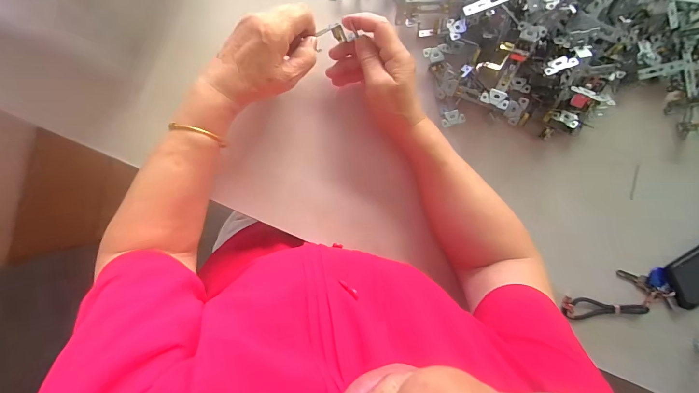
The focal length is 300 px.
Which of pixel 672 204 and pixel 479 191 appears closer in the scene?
pixel 479 191

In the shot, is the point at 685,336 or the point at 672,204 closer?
the point at 685,336

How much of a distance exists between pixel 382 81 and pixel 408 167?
0.388 ft

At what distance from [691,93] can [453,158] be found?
38.0cm

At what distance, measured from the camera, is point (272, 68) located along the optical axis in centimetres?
32.3

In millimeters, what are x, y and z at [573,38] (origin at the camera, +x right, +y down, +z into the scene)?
(269, -190, 365)

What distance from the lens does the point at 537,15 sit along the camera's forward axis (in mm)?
368

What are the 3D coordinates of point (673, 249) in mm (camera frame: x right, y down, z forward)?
(697, 114, 655)

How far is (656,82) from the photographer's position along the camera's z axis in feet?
1.476

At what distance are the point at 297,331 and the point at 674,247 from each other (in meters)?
0.842

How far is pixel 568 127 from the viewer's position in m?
0.424

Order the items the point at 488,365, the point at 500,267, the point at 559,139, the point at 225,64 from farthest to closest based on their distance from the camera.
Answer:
the point at 559,139 > the point at 500,267 > the point at 225,64 > the point at 488,365

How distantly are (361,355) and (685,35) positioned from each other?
60.1 centimetres

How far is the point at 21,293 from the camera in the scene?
4.303 ft

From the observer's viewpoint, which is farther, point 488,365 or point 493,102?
point 493,102

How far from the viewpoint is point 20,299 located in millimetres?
1309

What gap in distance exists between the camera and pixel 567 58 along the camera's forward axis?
1.170ft

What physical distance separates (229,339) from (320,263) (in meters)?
0.109

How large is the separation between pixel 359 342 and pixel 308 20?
0.323 meters

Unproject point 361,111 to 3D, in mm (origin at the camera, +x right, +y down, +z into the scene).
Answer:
(16, -113, 402)

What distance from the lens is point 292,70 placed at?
1.106 ft

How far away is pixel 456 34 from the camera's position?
393 mm

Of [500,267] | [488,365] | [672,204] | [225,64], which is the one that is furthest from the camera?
[672,204]
